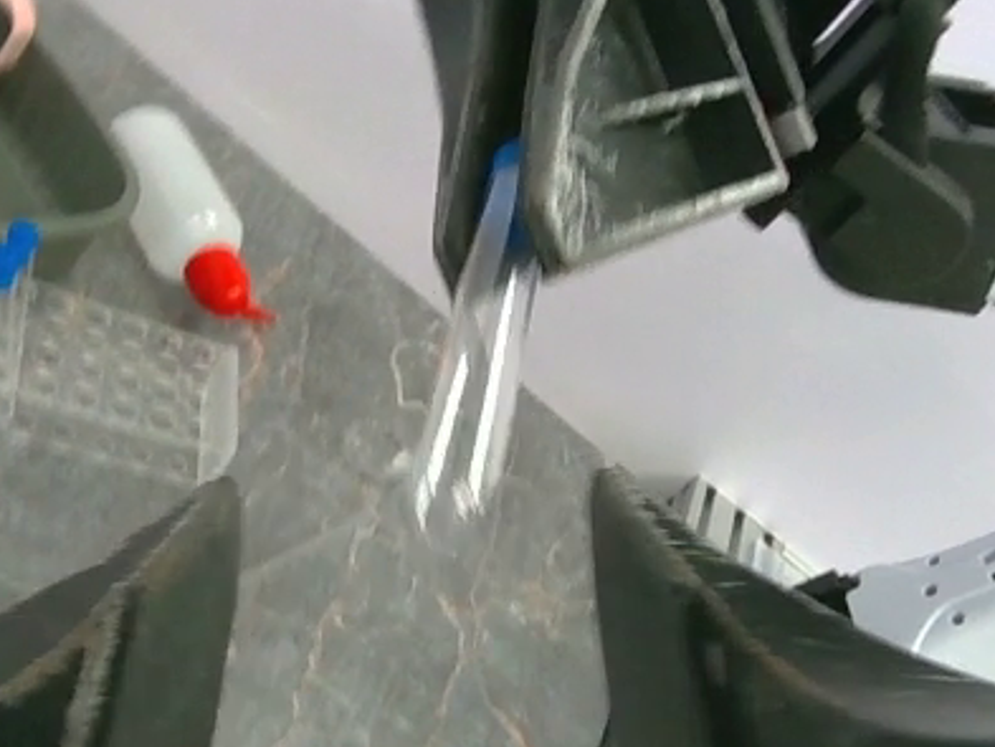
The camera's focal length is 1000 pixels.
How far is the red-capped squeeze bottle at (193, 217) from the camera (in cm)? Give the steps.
True size ≈ 5.9 cm
Endpoints: (139, 245), (230, 200)
Size in pixels = √((230 - 139)² + (245 - 200)²) = 102 px
Distance = focal length · true size / size in pixels = 1000 · 5.9 / 102 = 57.8 cm
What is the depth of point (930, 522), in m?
0.746
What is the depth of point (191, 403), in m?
0.487
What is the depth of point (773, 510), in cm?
78.7
